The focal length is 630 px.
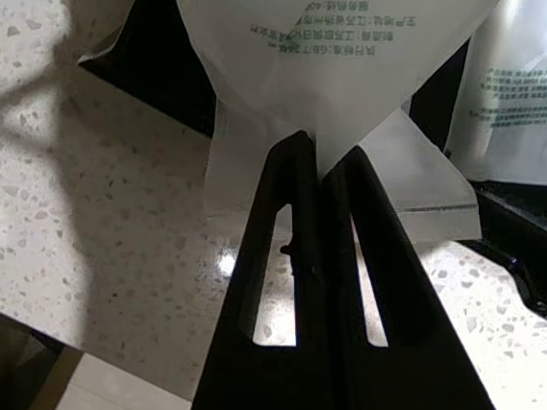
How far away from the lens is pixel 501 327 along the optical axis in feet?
0.74

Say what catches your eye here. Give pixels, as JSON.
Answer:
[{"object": "flat pouch", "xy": [335, 19]}]

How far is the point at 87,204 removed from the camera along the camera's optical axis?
211 millimetres

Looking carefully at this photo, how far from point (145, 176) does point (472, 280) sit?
0.382ft

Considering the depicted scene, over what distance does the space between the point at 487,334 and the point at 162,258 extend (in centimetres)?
11.9

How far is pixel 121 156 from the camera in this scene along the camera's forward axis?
202mm

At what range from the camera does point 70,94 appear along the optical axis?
0.19 meters

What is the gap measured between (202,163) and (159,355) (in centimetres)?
8.4

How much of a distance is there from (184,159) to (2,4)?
0.233ft

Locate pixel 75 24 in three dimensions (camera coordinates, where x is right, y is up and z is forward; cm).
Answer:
(-5.9, 5.4, 18.2)

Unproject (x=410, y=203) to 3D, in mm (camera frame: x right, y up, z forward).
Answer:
(33, 1, 152)

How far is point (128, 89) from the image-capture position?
0.481 feet

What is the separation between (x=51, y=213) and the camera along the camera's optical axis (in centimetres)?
21.4

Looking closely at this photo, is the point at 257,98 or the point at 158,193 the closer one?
the point at 257,98

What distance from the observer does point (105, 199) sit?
21.0cm

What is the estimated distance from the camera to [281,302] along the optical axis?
0.738ft

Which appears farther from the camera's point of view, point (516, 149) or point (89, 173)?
point (89, 173)

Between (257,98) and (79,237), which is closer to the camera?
(257,98)
